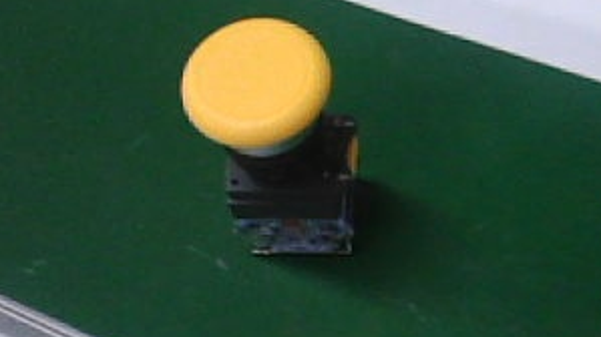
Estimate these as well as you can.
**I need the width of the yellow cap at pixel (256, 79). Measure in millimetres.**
37 mm

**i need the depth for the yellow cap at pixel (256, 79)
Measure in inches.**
9.5 in

